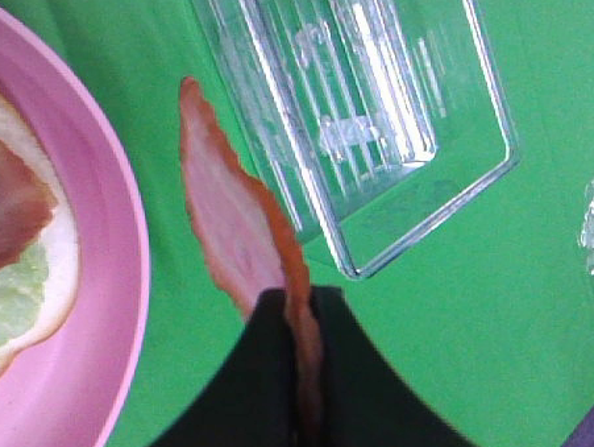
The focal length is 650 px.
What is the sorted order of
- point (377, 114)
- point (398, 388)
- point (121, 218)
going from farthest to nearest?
1. point (377, 114)
2. point (121, 218)
3. point (398, 388)

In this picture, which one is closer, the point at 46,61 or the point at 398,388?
the point at 398,388

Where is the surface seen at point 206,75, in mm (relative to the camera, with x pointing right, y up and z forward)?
(-40, 65, 284)

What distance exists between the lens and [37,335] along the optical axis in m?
0.22

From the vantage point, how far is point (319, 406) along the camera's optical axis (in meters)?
0.09

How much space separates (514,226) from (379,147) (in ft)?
0.45

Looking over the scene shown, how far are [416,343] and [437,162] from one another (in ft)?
0.34

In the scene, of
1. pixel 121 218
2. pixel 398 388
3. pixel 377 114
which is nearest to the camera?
pixel 398 388

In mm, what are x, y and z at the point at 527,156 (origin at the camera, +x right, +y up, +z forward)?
(156, 46, 438)

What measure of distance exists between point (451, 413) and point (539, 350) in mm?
96

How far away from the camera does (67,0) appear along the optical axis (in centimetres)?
24.6

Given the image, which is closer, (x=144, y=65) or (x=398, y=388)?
(x=398, y=388)

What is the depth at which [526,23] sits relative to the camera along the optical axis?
0.43 metres

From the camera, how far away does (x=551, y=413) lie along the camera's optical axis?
467 mm

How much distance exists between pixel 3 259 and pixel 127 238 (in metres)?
0.04

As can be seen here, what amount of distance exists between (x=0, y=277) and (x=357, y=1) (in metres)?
0.22

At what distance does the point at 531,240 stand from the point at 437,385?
125mm

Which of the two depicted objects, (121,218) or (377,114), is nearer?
(121,218)

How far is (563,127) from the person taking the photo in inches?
18.27

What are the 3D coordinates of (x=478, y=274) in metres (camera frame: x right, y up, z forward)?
(0.113, -0.032, 0.411)

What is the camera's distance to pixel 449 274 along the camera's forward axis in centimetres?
39.4

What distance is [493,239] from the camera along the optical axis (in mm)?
420

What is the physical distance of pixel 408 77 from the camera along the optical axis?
14.06 inches
